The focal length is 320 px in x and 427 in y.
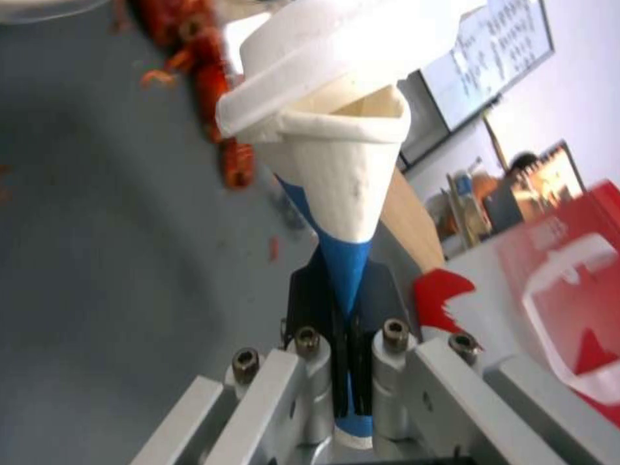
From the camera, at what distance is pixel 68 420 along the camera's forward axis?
133 mm

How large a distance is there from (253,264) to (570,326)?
0.373m

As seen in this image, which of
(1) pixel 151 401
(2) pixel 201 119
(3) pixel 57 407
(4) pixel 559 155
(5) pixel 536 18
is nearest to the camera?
(3) pixel 57 407

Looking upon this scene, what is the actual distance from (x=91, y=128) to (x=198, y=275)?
9.2 centimetres

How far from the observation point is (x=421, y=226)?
783 mm

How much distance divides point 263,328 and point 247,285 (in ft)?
0.094

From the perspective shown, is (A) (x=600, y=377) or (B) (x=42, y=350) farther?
(A) (x=600, y=377)

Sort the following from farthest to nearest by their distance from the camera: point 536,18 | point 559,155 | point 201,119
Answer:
1. point 536,18
2. point 559,155
3. point 201,119

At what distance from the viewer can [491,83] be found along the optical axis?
263.3 centimetres

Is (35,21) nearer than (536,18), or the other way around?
(35,21)

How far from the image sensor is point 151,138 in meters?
0.226

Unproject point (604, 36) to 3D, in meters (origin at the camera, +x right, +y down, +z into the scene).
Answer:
(2.405, -1.204, 2.584)

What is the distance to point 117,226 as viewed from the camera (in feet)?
0.596

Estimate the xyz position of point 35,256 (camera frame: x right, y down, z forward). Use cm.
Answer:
(-12.7, 0.8, 14.5)

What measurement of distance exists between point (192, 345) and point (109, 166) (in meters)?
0.096

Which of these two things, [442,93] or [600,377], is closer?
[600,377]

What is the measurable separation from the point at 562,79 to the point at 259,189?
350.7cm

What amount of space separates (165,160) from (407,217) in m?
0.577

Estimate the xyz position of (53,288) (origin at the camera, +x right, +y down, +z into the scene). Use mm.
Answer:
(-120, 20, 146)

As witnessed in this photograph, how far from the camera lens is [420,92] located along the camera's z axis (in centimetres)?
288.2

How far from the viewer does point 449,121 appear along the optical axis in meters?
2.891

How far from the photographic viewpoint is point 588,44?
8.595ft

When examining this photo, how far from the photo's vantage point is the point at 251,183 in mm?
297
